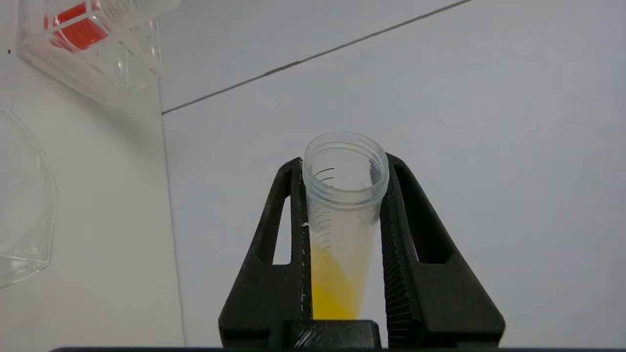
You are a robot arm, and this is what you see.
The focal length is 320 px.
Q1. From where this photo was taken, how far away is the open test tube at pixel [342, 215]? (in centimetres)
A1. 11.0 centimetres

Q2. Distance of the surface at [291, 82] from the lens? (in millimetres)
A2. 384 millimetres

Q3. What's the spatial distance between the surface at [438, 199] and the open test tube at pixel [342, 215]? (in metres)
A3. 0.229 metres

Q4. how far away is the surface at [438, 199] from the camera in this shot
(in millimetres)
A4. 309 millimetres

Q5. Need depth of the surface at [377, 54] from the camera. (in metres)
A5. 0.363 metres

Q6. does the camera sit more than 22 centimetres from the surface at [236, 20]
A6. yes

